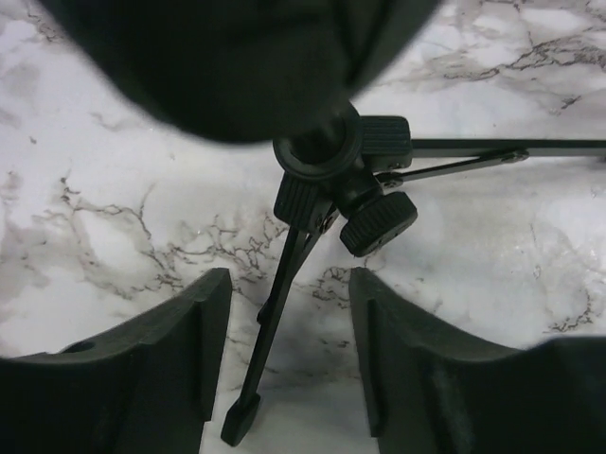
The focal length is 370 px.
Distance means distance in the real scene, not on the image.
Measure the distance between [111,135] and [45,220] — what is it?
58mm

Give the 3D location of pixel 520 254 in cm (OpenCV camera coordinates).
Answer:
(8.3, 1.0, 14.2)

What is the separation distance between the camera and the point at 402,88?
0.159 metres

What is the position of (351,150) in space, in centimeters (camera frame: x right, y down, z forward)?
(1.1, -1.8, 8.8)

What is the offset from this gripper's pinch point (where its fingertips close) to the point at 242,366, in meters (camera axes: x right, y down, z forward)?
(-0.022, 0.041, 0.014)

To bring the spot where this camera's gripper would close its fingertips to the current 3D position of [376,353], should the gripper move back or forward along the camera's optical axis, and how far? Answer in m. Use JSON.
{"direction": "back", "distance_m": 0.056}

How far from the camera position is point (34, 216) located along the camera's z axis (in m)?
0.199

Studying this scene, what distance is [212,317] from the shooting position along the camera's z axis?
11.6cm

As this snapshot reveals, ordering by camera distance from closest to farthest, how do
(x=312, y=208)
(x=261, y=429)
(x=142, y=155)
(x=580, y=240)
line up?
(x=312, y=208), (x=580, y=240), (x=261, y=429), (x=142, y=155)

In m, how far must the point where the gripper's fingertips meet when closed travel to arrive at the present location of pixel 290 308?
0.019

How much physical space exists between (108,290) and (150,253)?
30 mm

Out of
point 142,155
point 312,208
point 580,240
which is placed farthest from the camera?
point 142,155

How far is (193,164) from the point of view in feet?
0.589

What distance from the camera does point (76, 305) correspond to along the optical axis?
0.614 feet

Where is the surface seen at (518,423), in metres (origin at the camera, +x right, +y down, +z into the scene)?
(0.022, 0.020, 0.038)

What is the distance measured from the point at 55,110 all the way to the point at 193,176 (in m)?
0.097

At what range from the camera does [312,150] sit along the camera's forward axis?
8.8 cm

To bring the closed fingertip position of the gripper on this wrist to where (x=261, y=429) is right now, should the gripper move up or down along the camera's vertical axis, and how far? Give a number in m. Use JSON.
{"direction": "down", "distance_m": 0.067}

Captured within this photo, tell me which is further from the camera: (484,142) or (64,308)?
(64,308)

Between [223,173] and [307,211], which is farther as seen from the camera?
[223,173]

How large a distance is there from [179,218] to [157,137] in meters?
0.044

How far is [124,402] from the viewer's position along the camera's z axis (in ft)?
0.200

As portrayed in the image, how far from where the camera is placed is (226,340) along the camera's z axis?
0.166 m

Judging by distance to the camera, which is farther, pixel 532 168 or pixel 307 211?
pixel 532 168

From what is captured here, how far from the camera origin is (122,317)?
0.591 ft

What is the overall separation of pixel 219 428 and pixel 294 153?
0.436 ft

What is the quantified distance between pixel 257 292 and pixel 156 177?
7.7 centimetres
